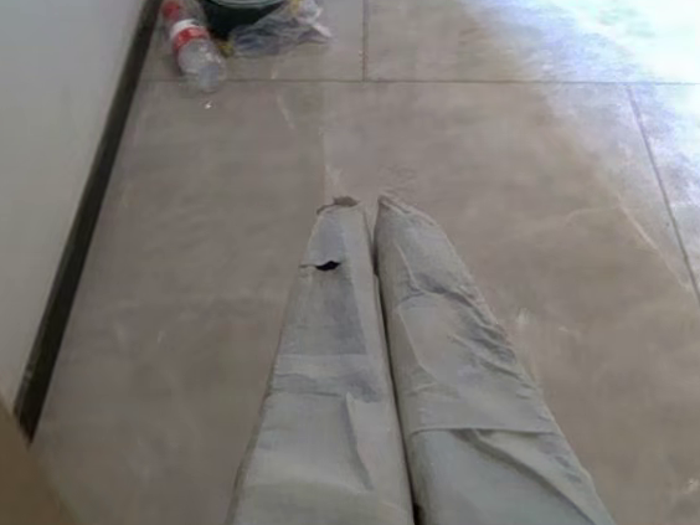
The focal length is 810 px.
Question: Point (263,27) is how far from point (557,237) in feet?
Answer: 2.0 feet

Question: Point (452,61) is how far from point (480,42) in feet?
Answer: 0.2 feet

Question: Point (132,257) is how far from point (669,66) in feet?
Answer: 2.9 feet

Question: Compute the depth of point (132,257) in camera coordinates. Report lengths in feet.
Answer: 3.3 feet

